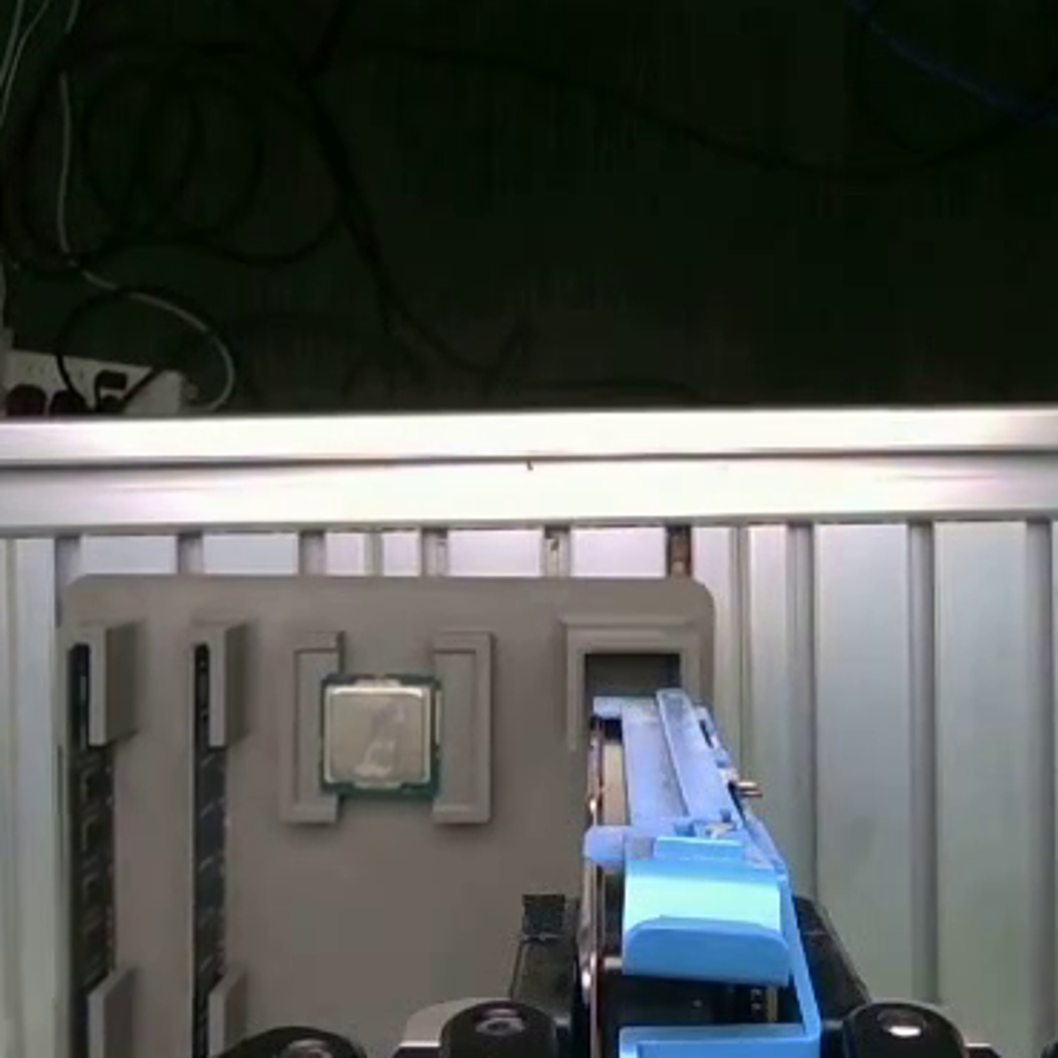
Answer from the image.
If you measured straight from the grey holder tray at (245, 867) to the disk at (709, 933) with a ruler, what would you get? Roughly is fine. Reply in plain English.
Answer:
Measured in 3D, the distance from the grey holder tray to the disk is 11 inches.
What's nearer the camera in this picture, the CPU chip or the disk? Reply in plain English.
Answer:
Between the CPU chip and the disk, the one that comes first in depth is the disk.
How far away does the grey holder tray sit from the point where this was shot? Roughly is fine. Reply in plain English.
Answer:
The distance between the lens and the grey holder tray is 14 inches.
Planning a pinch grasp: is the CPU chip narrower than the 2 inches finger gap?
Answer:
Yes
